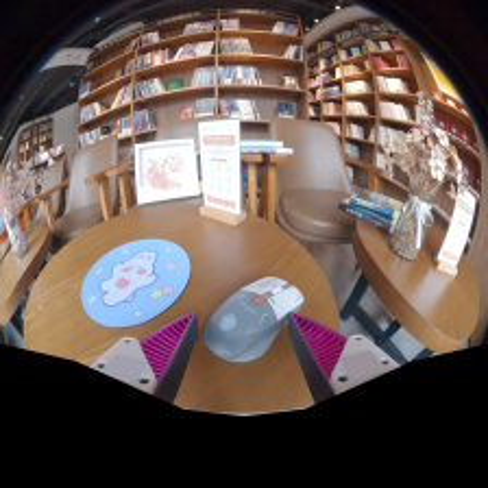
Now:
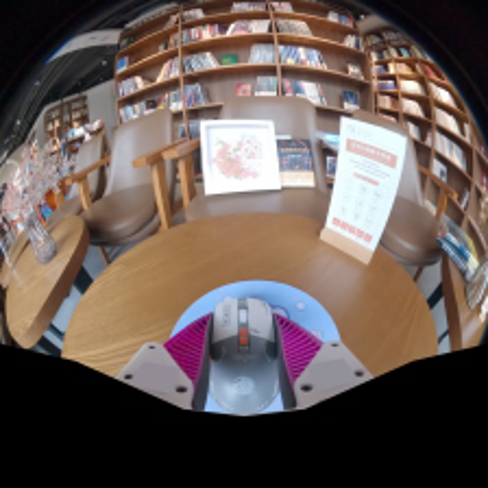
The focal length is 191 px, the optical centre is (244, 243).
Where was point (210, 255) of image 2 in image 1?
[122, 231]
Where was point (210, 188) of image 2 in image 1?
[141, 198]
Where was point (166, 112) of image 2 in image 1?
[114, 138]
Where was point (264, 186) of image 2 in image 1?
[186, 193]
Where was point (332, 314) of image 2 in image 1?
[189, 253]
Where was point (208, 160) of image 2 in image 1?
[140, 176]
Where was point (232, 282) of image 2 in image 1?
[130, 242]
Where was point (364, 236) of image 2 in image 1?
[230, 204]
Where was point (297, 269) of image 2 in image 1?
[174, 231]
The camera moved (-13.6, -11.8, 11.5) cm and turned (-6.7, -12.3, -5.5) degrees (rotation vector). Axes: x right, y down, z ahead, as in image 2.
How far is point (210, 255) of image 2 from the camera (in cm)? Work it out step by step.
Same point in image 1: (122, 231)
Lens distortion: too large to triangulate
Depth ≈ 30.9 cm
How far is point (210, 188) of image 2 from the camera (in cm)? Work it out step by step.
Same point in image 1: (141, 198)
Lens distortion: too large to triangulate
Depth ≈ 65.8 cm
